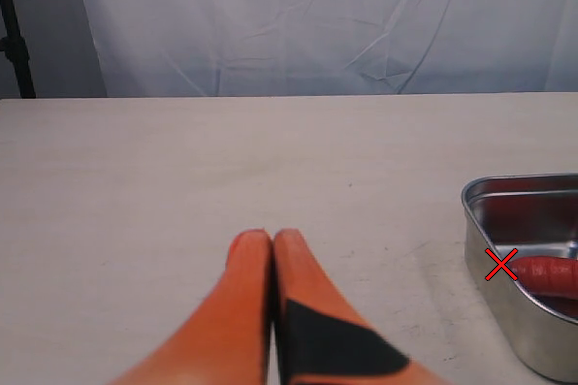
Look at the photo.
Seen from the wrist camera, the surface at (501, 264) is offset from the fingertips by 14.2 centimetres right.
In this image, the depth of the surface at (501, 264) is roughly 29.3 centimetres.
